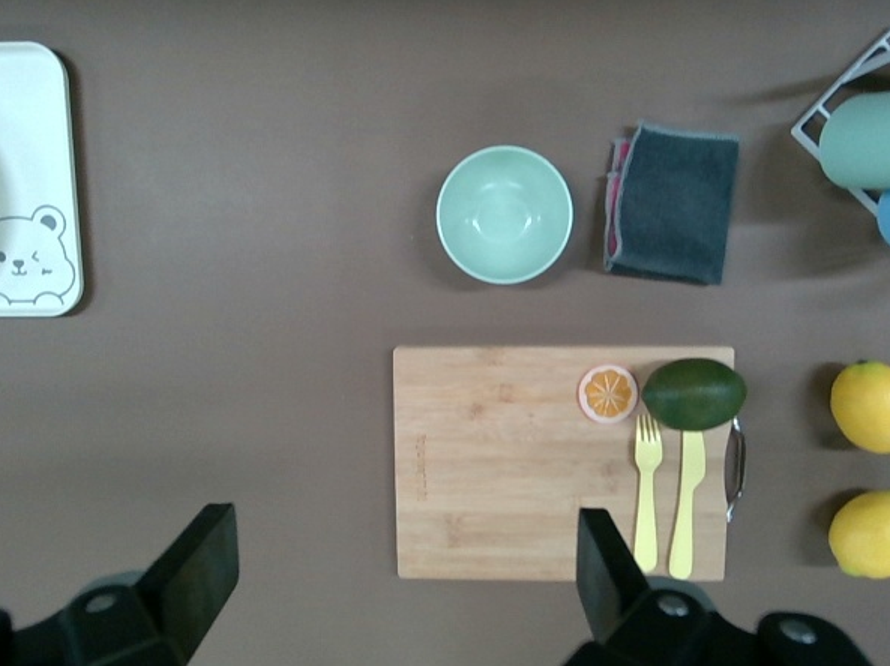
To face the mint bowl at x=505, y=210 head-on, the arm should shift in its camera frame up.
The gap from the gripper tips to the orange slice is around 42.6 cm.
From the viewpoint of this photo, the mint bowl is 54.9 cm away.
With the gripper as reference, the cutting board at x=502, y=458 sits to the right.
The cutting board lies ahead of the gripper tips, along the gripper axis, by 39.6 cm.
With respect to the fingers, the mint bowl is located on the right.
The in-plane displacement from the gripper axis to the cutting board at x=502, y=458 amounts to 6.5 cm right and 13.2 cm down.
